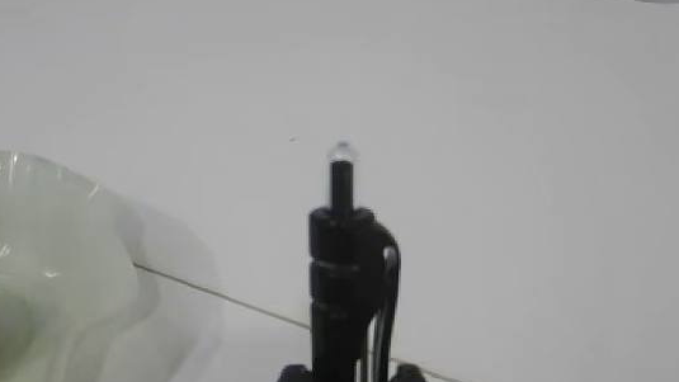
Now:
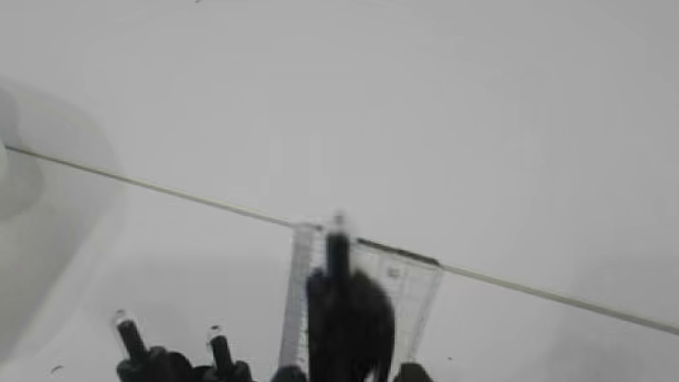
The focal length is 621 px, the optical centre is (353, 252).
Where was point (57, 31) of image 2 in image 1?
[180, 161]
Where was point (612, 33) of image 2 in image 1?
[678, 178]
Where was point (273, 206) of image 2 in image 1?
hidden
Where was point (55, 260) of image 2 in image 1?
[163, 368]
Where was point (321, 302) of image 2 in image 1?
moved
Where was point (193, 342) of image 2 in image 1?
out of view
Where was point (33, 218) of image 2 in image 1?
[148, 329]
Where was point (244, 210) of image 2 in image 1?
hidden
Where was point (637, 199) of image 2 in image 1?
out of view
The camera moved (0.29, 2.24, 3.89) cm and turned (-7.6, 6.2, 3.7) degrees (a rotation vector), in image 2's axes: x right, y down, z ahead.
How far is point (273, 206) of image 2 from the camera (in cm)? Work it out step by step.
Match in image 1: hidden, so can't triangulate
Depth by eye ≈ 33.1 cm
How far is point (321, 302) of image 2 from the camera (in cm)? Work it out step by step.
Match in image 1: it moved, so can't triangulate
Depth by eye ≈ 11.0 cm
